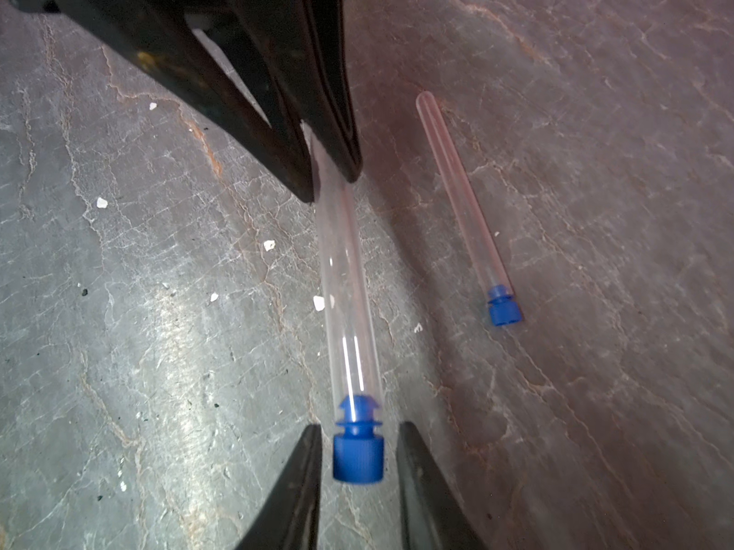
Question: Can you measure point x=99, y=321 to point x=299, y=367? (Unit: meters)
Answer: Around 0.120m.

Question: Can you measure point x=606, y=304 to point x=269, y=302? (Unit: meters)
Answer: Around 0.205m.

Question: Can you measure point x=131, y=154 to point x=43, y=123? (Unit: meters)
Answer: Around 0.074m.

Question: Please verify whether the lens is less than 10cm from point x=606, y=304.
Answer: no

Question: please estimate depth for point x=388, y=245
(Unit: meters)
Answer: Around 0.199m.

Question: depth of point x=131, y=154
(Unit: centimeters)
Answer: Close to 21.0cm.

